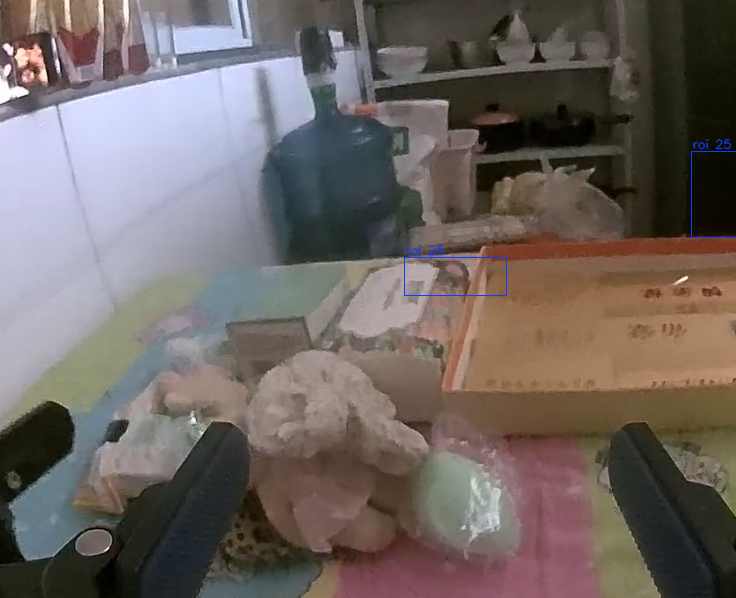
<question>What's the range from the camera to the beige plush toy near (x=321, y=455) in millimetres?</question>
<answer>248</answer>
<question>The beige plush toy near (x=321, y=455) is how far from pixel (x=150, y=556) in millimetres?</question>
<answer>177</answer>
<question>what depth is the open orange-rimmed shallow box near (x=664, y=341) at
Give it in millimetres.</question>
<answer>350</answer>
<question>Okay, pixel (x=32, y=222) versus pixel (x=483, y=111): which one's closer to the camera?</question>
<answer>pixel (x=32, y=222)</answer>
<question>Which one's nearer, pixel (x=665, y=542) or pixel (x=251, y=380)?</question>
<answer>pixel (x=665, y=542)</answer>
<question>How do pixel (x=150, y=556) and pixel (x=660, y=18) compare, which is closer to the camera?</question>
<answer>pixel (x=150, y=556)</answer>
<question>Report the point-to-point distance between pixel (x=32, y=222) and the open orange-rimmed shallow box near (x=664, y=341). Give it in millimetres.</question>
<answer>613</answer>
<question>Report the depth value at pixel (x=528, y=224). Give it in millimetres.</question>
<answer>1105</answer>
